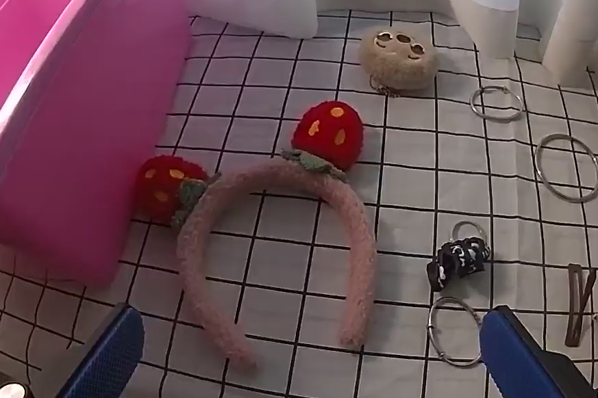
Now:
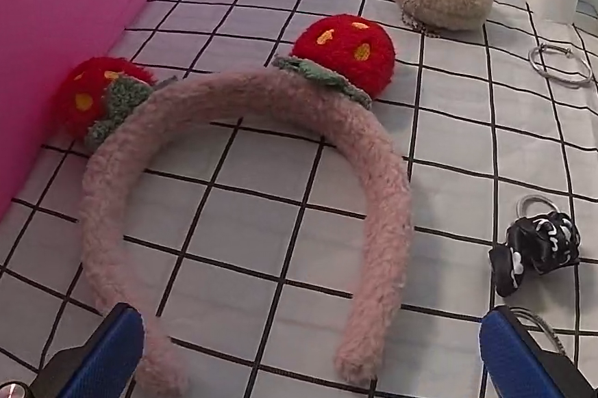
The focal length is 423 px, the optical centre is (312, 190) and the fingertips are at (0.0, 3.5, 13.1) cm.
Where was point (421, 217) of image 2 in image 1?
[386, 244]
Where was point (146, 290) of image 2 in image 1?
[226, 309]
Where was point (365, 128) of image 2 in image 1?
[344, 197]
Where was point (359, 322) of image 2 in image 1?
[348, 316]
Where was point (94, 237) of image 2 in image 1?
[193, 286]
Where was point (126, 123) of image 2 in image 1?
[195, 210]
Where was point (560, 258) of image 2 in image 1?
[468, 269]
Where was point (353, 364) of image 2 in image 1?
[347, 339]
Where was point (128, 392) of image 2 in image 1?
[223, 369]
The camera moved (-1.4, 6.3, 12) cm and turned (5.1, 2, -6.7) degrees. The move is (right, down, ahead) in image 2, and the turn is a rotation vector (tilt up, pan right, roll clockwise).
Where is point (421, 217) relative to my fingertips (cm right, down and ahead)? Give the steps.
Same point in image 1: (386, 244)
Lens distortion: small
Corrected for the turn = (386, 244) rotated by (-5.1, -2, 6.7) degrees = (363, 290)
Shift in y = 290 - 217 = 73 px
Pixels from centre = 290 - 190 = 100 px
Depth = (focal length * move down - pixels from centre * move ahead) / shift = (423 * 6.3 - 100 * 12) / 73 = (2664.9 - 1200) / 73 = 1464.9 / 73 = 20.1 cm
Right of the camera = (x - centre x) * depth / focal length = (421 - 312) * 20.1 / 423 = 5.2 cm
Down from the camera = (y - centre y) * depth / focal length = (217 - 190) * 20.1 / 423 = 1.3 cm
Offset = (right, down, depth) - fingertips = (5.2, 1.3, 20.1) - (0.0, 3.5, 13.1) = (5.2, -2.2, 7.0) cm
Between the fingers? no
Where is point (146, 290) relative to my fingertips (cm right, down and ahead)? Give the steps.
Same point in image 1: (226, 309)
Lens distortion: noticeable, but triangulation still works here
Corrected for the turn = (226, 309) rotated by (-5.1, -2, 6.7) degrees = (192, 340)
Shift in y = 340 - 290 = 50 px
Pixels from centre = 340 - 190 = 150 px
Depth = (focal length * move down - pixels from centre * move ahead) / shift = (423 * 6.3 - 150 * 12) / 50 = (2664.9 - 1800) / 50 = 864.9 / 50 = 17.3 cm
Right of the camera ≈ -7.3 cm
Down from the camera ≈ 4.4 cm
Offset = (right, down, depth) - fingertips = (-7.3, 4.4, 17.3) - (0.0, 3.5, 13.1) = (-7.3, 0.9, 4.2) cm
Between the fingers? no
